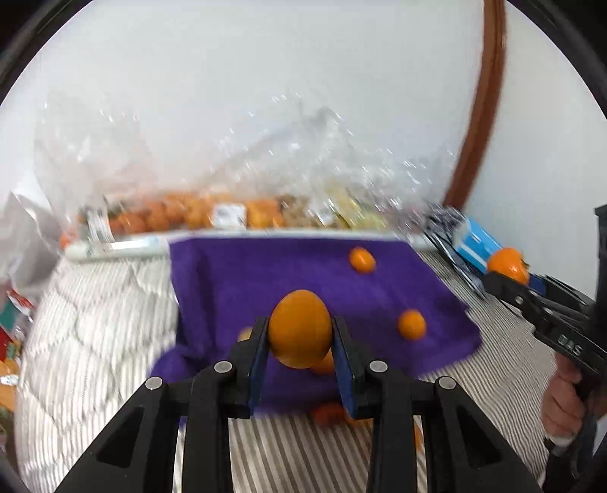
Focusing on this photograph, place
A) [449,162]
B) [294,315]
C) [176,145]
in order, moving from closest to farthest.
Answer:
[294,315]
[176,145]
[449,162]

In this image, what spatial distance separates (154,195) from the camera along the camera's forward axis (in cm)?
33.1

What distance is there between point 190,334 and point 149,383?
13.3 cm

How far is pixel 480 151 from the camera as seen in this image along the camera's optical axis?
47.8cm

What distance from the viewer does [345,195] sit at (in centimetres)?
39.0

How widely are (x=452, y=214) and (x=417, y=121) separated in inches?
11.10

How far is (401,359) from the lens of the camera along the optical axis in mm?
222

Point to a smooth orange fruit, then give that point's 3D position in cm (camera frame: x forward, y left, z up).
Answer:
(300, 328), at (10.1, 0.0, -2.9)

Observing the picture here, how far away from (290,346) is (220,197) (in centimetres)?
32.5

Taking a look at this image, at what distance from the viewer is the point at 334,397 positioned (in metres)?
0.167

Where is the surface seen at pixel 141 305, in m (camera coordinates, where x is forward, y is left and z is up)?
(0.222, 0.185, -0.049)

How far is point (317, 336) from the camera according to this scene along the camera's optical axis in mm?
102

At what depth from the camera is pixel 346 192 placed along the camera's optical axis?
15.49 inches

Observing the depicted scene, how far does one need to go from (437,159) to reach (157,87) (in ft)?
2.234

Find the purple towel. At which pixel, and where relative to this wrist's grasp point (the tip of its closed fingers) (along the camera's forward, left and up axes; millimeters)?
[266,281], offset (153, 42, 13)

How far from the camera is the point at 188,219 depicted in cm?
34.7

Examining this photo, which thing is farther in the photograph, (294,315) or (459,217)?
(459,217)

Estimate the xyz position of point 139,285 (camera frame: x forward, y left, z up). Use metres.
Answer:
(0.244, 0.204, -0.028)

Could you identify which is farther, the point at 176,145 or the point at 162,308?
the point at 176,145
